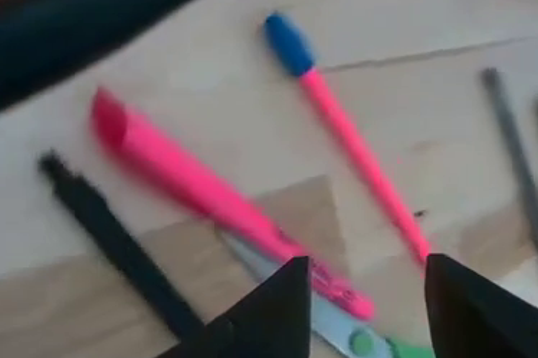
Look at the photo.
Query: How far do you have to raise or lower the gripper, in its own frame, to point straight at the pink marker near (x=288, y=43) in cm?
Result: 5.0 centimetres up.
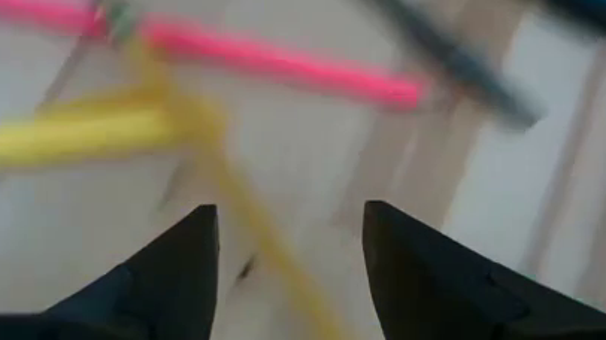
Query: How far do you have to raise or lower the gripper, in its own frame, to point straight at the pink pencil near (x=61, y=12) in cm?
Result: 4.3 centimetres up.
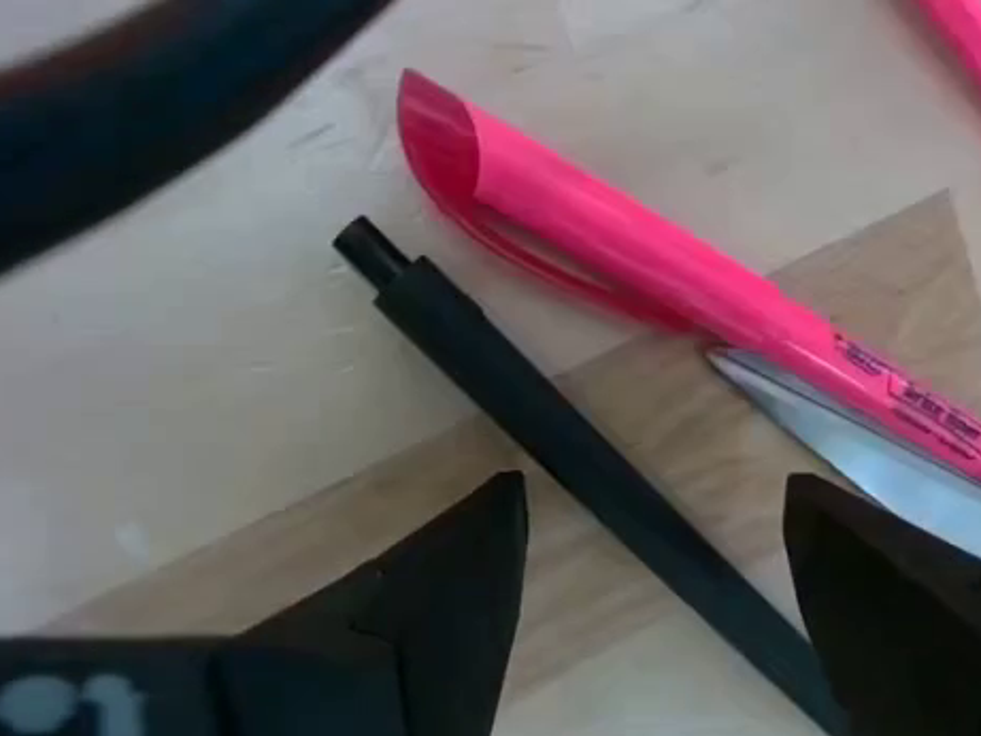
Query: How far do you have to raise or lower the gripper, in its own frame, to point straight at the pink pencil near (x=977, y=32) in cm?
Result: 7.2 centimetres up.
